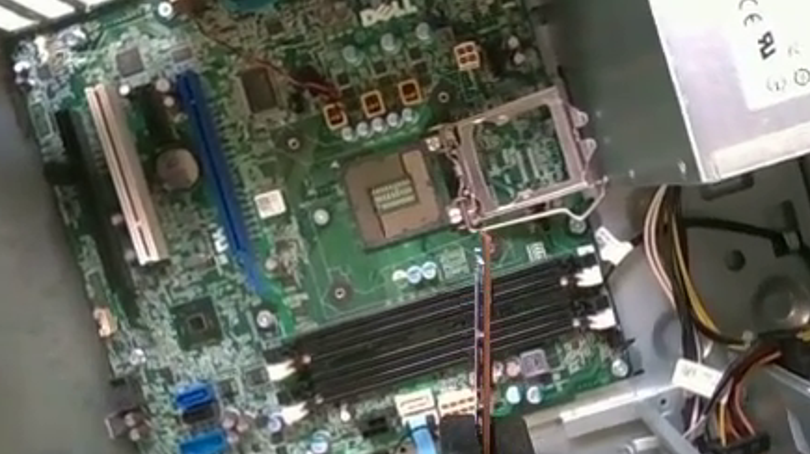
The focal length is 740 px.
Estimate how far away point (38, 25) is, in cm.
34.9
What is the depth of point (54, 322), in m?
0.329
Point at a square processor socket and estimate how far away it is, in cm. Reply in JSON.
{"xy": [395, 198], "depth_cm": 35.0}
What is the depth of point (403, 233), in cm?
34.8
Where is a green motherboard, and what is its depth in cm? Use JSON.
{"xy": [278, 114], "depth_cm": 35.0}
